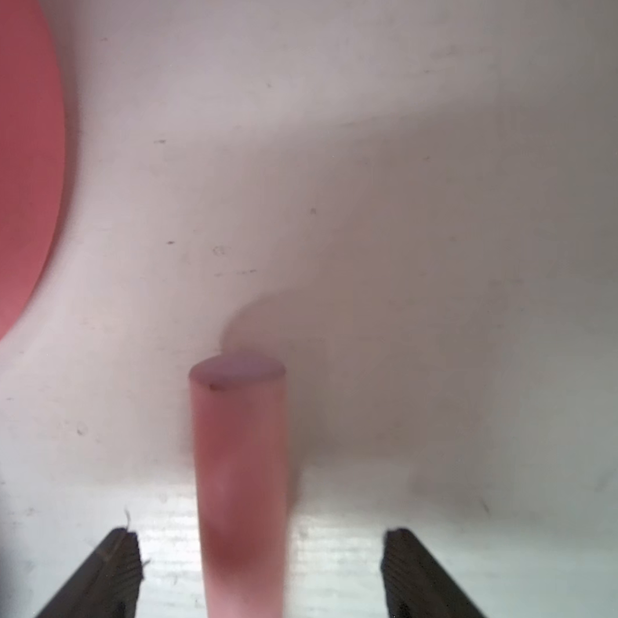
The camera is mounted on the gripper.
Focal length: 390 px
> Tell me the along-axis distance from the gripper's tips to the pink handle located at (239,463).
0.7 cm.
